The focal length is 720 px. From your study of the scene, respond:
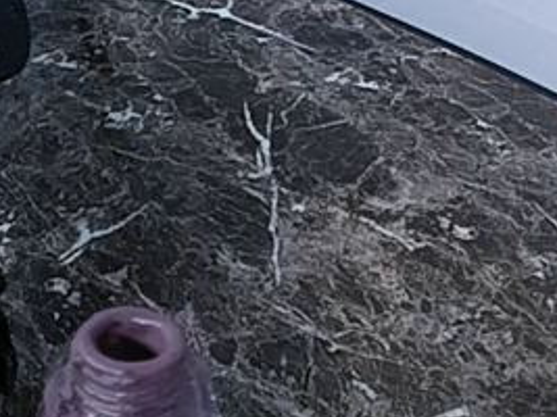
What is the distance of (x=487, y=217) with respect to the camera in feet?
1.53

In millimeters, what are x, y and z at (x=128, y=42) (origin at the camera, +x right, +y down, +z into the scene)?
(-130, -145, 602)

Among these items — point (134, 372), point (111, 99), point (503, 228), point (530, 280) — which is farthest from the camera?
point (111, 99)

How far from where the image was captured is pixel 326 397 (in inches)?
14.87

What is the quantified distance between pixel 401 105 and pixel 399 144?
1.74 inches

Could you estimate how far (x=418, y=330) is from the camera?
16.03 inches

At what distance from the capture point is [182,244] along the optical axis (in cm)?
44.8

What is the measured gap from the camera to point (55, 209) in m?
0.47

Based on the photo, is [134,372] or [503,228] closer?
[134,372]

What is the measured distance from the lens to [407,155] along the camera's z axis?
1.658 ft

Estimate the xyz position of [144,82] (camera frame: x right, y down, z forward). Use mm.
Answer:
(-107, -102, 563)

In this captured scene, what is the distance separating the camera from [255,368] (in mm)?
390

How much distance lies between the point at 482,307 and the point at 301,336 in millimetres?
111

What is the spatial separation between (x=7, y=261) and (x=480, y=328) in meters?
0.29

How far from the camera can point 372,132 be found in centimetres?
52.2

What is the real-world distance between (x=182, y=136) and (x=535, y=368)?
0.958 ft

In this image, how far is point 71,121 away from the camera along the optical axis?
1.735 ft

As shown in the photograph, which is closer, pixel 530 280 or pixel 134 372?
pixel 134 372

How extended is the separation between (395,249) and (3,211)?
262 millimetres

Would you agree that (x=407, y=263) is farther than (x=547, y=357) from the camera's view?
Yes

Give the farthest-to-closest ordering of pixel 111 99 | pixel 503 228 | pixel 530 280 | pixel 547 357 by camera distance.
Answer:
pixel 111 99 → pixel 503 228 → pixel 530 280 → pixel 547 357

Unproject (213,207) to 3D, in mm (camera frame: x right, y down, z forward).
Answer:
(-43, -1, 470)

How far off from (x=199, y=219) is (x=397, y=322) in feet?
0.47
